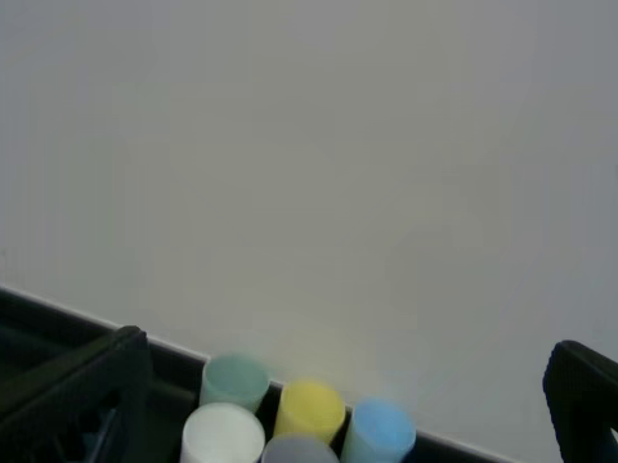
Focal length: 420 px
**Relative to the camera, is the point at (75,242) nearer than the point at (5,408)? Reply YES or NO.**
NO

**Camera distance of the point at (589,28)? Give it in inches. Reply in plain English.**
That's 15.3 inches.

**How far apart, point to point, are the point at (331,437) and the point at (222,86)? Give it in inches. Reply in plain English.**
About 16.2 inches.

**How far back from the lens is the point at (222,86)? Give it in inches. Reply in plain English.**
Maybe 18.0 inches.

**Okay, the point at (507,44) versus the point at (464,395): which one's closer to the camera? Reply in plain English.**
The point at (507,44).

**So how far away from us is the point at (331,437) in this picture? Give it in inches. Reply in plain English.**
The point at (331,437) sits about 18.5 inches away.

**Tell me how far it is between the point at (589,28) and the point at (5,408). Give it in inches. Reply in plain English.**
Best guess: 19.8 inches.

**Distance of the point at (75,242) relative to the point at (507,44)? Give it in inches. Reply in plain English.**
That's roughly 21.5 inches.

